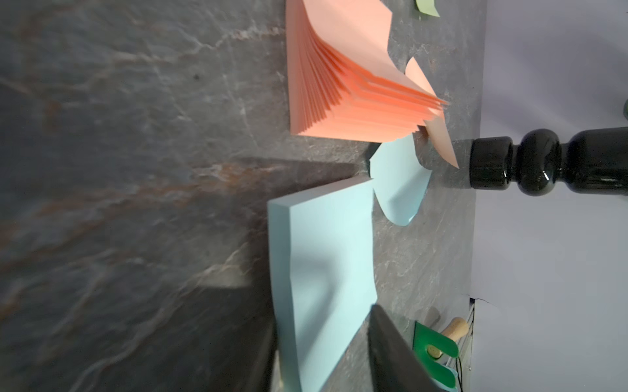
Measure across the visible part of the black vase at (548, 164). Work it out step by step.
Real size ≈ 8.9 cm
Endpoints: (548, 130), (549, 191)
Size in pixels = √((549 − 548)² + (191 − 130)²) = 61 px
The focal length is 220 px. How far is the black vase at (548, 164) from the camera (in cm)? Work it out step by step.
Distance from the camera = focal length × real size ÷ size in pixels = 220 × 8.9 ÷ 61 = 32.1 cm
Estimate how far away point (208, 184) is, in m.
0.076
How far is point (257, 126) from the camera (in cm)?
8.9
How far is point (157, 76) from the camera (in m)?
0.064
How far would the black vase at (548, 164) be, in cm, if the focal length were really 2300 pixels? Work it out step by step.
Distance from the camera = focal length × real size ÷ size in pixels = 2300 × 8.9 ÷ 61 = 335.6 cm
